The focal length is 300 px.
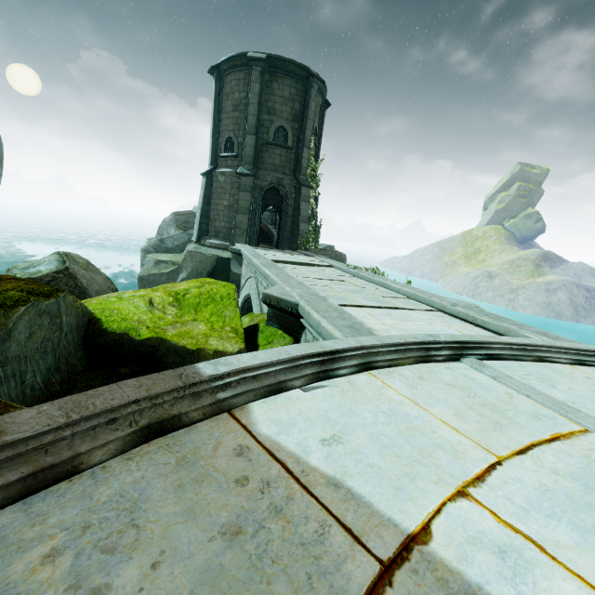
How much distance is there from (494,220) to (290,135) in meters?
62.1

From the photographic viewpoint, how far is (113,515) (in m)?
1.28

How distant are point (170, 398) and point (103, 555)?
33.8 inches

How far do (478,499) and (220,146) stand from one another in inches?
767

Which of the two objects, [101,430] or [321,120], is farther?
[321,120]

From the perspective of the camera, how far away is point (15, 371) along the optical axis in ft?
8.73

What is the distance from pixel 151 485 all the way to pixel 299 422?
0.95 meters

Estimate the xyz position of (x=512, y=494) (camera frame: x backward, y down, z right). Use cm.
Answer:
(-168, 111, 121)

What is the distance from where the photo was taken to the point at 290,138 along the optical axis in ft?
55.1

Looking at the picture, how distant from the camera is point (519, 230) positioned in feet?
191

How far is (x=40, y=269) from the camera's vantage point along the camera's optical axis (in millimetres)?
5602

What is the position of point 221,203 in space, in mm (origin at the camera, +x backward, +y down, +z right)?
(-17484, -5546, -4453)

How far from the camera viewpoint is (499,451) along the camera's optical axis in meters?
2.03

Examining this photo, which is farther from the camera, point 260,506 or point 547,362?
point 547,362

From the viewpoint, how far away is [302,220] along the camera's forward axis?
696 inches

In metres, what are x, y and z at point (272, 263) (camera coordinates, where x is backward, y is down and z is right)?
(-9.53, -1.09, -0.79)

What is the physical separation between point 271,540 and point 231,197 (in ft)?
57.8

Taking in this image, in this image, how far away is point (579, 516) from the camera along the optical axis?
1.59m

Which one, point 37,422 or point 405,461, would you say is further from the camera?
point 405,461

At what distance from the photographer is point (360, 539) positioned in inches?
51.7

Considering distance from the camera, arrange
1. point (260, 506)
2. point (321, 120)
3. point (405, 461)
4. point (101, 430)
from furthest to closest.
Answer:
point (321, 120) > point (405, 461) > point (101, 430) > point (260, 506)

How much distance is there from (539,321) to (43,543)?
44924 millimetres

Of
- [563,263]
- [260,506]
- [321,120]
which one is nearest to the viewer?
[260,506]
